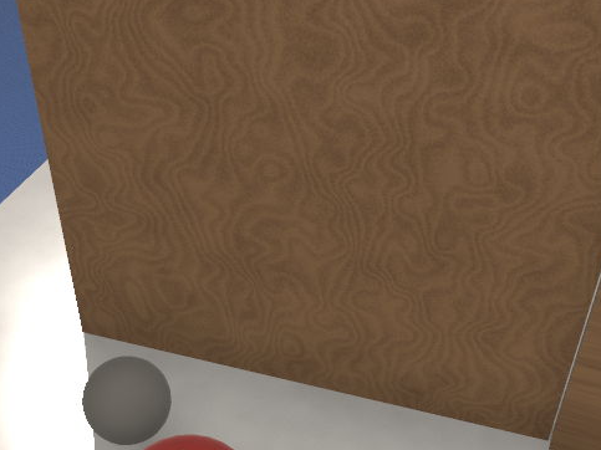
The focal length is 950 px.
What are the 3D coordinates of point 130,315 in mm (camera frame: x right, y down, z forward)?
(-84, 44, 458)

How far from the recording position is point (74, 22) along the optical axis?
0.361 metres

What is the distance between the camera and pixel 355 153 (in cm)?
36.2

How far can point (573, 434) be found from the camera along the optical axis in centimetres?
41.2

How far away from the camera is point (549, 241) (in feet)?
1.192

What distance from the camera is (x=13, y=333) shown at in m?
0.475

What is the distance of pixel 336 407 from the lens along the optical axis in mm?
443

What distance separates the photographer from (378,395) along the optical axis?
444mm

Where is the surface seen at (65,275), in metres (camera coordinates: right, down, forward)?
(-0.129, 0.027, 0.510)

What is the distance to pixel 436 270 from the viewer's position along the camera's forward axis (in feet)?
1.270

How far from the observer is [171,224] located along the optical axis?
0.412m
